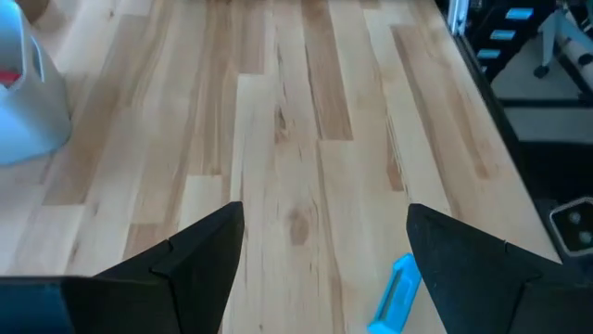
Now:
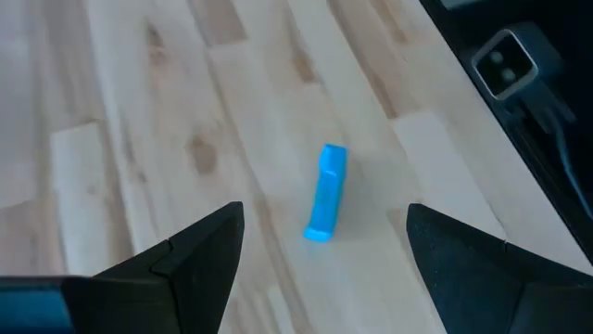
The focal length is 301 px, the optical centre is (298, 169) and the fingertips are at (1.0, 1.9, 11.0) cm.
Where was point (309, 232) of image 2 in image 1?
[377, 326]
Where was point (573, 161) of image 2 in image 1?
out of view
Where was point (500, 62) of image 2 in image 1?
[578, 222]
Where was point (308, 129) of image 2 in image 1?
[388, 230]
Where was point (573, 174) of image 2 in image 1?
out of view
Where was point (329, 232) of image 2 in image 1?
[398, 331]
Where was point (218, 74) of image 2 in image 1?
[323, 163]
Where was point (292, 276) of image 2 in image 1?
out of view
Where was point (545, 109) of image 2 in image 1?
out of view
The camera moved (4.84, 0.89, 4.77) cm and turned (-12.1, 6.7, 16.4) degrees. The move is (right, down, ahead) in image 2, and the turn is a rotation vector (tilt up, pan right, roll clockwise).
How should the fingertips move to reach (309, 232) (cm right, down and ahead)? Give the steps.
In image 1: (377, 326)
Lens distortion: small
Corrected for the turn = (377, 326) rotated by (12.1, -6.7, -16.4) degrees = (365, 229)
Shift in x = 365 - 309 = 56 px
Pixels from centre = 365 - 298 = 67 px
Depth = (focal length · move right - pixels from centre · move ahead) / shift = (301 · 4.84 - 67 · 4.77) / 56 = (1456.84 - 319.59) / 56 = 1137.25 / 56 = 20.3 cm
Right of the camera = (x - centre x) · depth / focal length = (309 - 298) · 20.3 / 301 = 0.7 cm
Down from the camera = (y - centre y) · depth / focal length = (232 - 169) · 20.3 / 301 = 4.2 cm
From the fingertips = (right, down, depth) - fingertips = (0.7, 4.2, 20.3) - (1.0, 1.9, 11.0) = (-0.3, 2.3, 9.3) cm
Between the fingers? no
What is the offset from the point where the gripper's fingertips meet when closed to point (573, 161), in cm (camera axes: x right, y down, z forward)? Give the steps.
In image 1: out of view, so can't triangulate
Depth ≈ 24.5 cm
Right of the camera ≈ 22.7 cm
Down from the camera ≈ -0.6 cm
From the fingertips = (right, down, depth) - fingertips = (22.7, -0.6, 24.5) - (1.0, 1.9, 11.0) = (21.7, -2.5, 13.5) cm
Between the fingers? no
